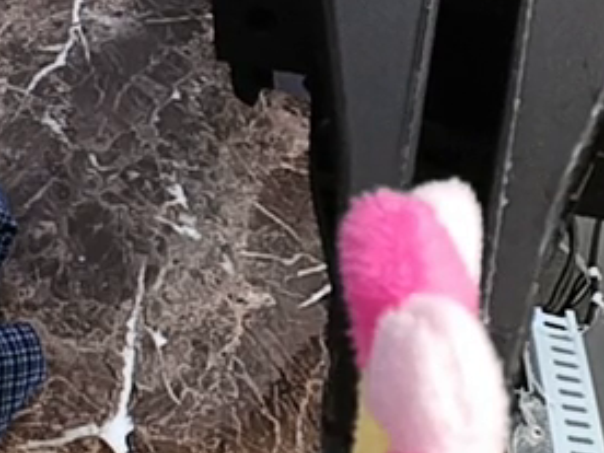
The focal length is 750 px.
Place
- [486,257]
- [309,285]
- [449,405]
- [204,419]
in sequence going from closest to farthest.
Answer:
[449,405]
[486,257]
[204,419]
[309,285]

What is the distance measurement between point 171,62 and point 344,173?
0.461 metres

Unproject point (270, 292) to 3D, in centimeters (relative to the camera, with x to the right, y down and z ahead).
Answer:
(-1.7, 3.6, 41.3)

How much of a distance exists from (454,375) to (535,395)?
38.4 cm

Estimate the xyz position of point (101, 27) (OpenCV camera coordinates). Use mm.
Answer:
(-150, -145, 532)

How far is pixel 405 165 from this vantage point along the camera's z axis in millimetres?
95

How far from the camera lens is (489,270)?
0.291 ft

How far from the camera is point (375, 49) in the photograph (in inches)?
3.97

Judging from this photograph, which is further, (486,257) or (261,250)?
(261,250)

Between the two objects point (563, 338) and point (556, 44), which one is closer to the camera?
point (556, 44)

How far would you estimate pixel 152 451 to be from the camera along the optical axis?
12.74 inches

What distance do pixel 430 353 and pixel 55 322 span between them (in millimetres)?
322

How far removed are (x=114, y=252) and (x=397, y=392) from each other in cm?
35.1

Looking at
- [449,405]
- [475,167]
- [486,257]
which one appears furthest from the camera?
[475,167]

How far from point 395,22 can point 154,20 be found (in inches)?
19.37

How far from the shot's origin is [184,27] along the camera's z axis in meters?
0.569

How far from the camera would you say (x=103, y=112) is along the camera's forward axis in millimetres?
470

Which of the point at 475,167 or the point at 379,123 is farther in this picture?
the point at 475,167

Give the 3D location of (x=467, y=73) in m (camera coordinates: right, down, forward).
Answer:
(0.032, -0.030, 0.141)

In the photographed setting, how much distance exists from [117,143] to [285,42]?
327 mm

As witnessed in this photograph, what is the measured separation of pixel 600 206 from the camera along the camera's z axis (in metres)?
0.152

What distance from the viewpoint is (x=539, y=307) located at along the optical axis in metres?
0.471

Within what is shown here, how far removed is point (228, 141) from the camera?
1.611 ft
